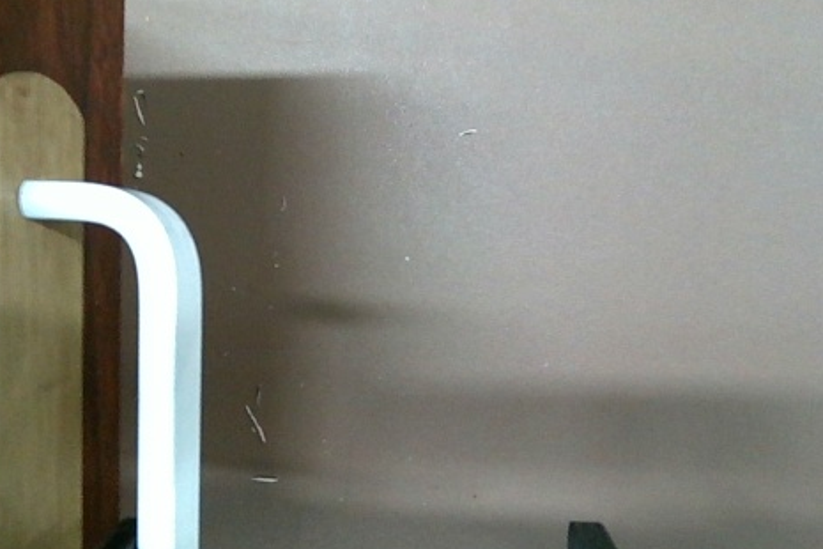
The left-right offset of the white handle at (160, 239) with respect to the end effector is 1.5 inches left.
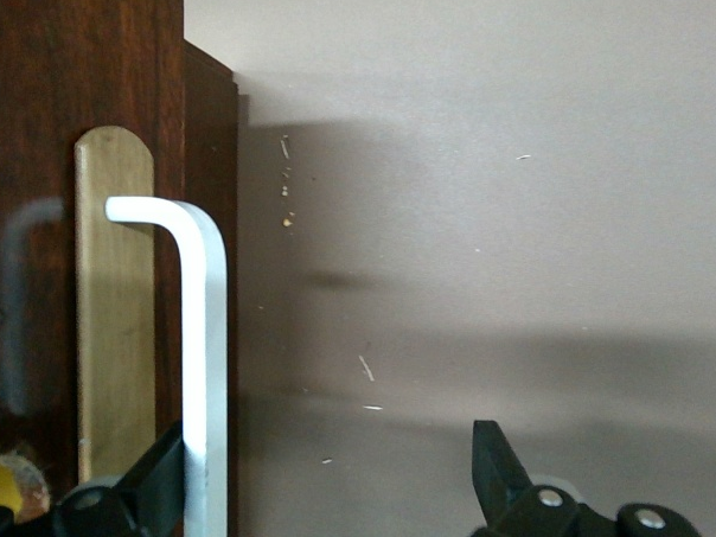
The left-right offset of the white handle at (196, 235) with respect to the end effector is 1.5 inches left.
